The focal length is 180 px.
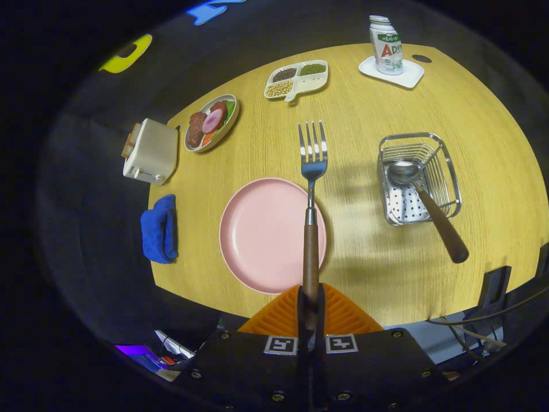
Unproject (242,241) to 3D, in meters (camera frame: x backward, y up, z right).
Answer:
(-0.335, -0.075, -0.061)

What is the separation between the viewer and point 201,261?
39.6cm

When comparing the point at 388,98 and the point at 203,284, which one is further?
the point at 203,284

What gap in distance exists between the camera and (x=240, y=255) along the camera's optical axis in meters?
0.330

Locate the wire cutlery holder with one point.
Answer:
(448,171)

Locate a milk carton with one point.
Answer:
[386, 46]

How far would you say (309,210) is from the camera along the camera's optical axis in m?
0.143

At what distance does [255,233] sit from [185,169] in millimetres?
336

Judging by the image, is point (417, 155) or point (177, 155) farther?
point (177, 155)

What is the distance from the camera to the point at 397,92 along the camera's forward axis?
228mm

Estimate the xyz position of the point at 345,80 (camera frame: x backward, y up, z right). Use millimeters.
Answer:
(-288, 320, 133)

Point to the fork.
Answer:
(311, 194)

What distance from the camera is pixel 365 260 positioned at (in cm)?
23.0

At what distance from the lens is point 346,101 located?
282mm

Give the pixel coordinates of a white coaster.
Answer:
(410, 75)

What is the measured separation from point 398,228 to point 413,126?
0.200 meters

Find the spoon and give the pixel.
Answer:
[428,206]

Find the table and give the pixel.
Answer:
(485, 166)

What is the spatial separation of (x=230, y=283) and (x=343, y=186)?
12.09 inches

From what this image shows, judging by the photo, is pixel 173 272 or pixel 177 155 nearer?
pixel 173 272

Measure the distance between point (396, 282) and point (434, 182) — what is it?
0.176 metres

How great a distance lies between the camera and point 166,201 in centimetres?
46.4

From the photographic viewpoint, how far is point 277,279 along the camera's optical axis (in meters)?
0.290
